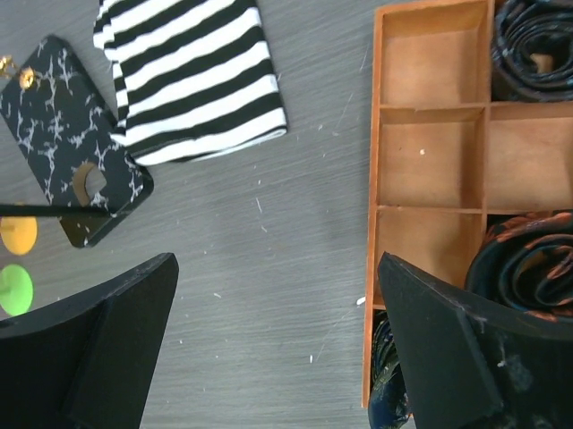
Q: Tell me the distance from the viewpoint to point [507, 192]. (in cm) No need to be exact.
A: Somewhere near 30 cm.
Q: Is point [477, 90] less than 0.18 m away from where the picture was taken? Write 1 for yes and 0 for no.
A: 0
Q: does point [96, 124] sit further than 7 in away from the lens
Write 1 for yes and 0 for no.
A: 1
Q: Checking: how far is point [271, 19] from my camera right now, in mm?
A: Around 378 mm.
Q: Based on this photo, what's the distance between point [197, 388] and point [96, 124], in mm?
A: Roughly 343 mm in a straight line.
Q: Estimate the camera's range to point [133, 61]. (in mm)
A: Approximately 425 mm.
